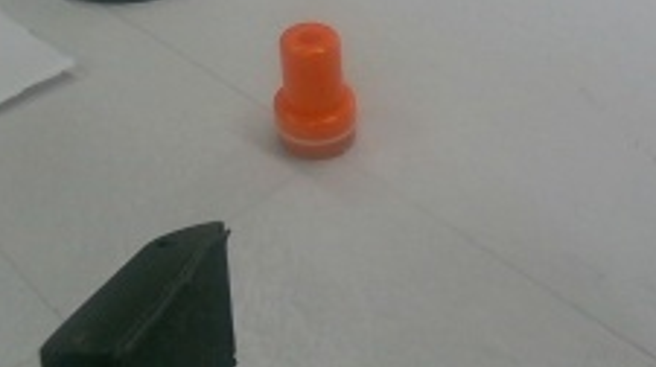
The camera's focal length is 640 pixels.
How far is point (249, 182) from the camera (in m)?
0.195
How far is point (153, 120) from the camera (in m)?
0.212
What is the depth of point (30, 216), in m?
0.183
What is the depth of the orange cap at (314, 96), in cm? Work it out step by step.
True size ~ 4.1 cm
Endpoints: (314, 24), (314, 158)
Size in the image = 158 - 24 = 134 px
Depth = focal length * true size / size in the image = 640 * 4.1 / 134 = 19.6 cm
